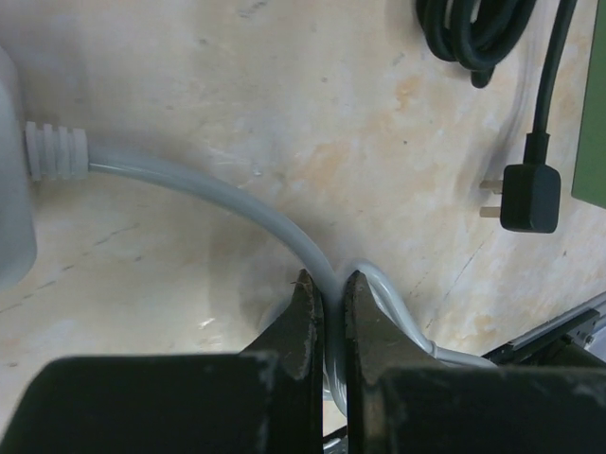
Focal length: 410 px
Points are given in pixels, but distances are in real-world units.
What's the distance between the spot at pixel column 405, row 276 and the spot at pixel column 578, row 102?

Approximately 0.159 m

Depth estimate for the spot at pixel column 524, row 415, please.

Approximately 0.029 m

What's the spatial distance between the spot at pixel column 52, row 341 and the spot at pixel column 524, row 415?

Approximately 0.145 m

